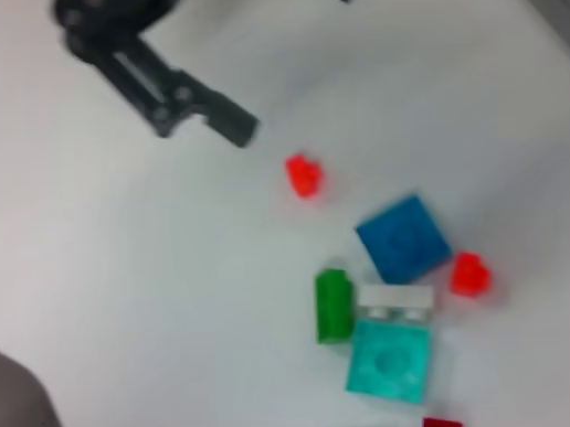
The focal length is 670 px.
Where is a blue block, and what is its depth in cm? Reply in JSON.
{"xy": [404, 238], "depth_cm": 29.6}
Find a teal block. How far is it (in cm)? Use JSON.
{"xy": [388, 359], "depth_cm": 28.3}
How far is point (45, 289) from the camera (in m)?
0.355
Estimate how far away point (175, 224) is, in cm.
34.3
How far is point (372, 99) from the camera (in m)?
0.329
